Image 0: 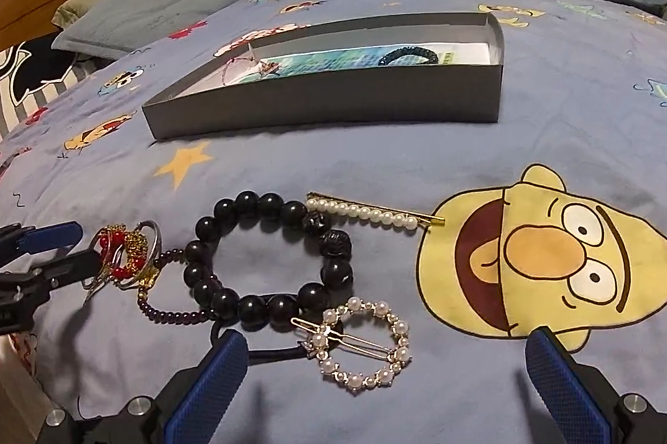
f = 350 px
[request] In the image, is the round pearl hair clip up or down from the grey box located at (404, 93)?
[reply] Down.
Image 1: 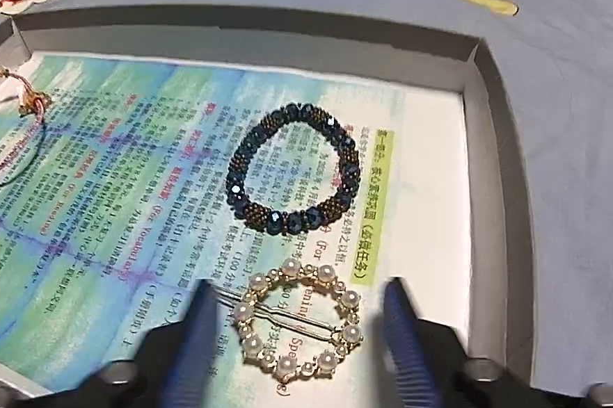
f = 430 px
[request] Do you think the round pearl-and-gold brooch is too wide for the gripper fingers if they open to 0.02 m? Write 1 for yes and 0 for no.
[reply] 1
